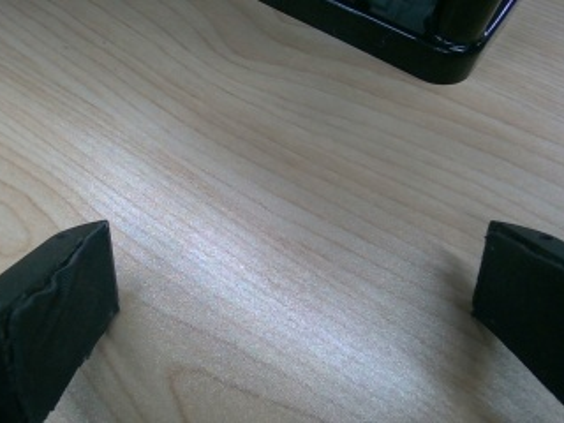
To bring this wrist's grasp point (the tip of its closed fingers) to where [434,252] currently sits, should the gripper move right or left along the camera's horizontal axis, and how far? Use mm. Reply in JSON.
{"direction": "right", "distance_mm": 38}

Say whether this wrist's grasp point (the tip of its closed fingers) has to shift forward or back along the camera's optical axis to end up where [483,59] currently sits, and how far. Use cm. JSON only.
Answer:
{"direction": "forward", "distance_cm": 2.7}

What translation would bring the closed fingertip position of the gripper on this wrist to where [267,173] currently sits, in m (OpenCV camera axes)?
(-0.007, -0.018, 0.001)

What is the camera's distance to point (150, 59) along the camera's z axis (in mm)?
134

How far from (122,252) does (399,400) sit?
3.05 inches

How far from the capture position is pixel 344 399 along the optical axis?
88mm

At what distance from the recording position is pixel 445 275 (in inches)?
4.02

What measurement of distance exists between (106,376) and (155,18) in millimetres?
127

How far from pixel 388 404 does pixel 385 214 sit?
49 millimetres

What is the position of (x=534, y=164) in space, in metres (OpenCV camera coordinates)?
(0.077, -0.014, 0.120)

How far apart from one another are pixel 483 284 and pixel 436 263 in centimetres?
2.0

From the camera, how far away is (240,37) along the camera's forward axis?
0.14 meters

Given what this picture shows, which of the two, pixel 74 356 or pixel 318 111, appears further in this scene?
pixel 318 111

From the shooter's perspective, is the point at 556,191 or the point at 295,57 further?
the point at 295,57

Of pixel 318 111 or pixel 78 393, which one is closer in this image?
pixel 78 393

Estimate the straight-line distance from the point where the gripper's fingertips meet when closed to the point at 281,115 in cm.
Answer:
4.0

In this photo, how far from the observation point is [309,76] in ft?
0.44

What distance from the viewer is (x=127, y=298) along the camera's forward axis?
9.6cm

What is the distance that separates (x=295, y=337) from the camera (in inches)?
3.67

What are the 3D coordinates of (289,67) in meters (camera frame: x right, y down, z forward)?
(0.003, -0.050, 0.134)

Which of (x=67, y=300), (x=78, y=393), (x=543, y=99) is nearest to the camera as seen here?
(x=67, y=300)

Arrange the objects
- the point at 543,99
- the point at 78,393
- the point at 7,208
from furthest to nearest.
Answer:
the point at 543,99, the point at 7,208, the point at 78,393

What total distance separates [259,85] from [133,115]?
0.04 meters

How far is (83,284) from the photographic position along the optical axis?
6.7 centimetres

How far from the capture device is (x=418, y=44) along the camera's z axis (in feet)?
0.42

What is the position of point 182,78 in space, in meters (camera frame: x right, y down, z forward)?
(-0.035, -0.046, 0.131)

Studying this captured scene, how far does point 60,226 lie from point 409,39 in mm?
123
